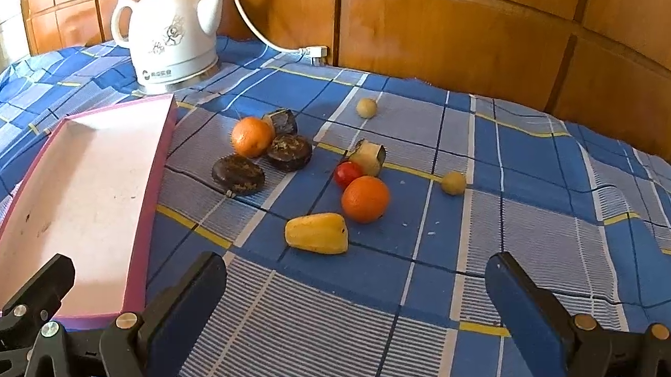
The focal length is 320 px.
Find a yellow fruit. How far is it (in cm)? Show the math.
Location: (320, 233)
Edge pixels: (285, 233), (347, 233)
Apparent span = 347 - 285 = 62 px
True span ≈ 4.6 cm
Distance = focal length · true span / apparent span = 320 · 4.6 / 62 = 23.7 cm
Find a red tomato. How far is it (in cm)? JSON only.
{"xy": [345, 173], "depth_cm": 28.9}
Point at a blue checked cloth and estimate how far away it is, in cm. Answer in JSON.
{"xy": [374, 356], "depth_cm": 17.4}
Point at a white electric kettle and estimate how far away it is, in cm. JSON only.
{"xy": [171, 40], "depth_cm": 38.2}
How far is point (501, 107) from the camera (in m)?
0.46
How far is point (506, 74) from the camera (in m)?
0.47
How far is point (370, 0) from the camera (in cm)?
46.5
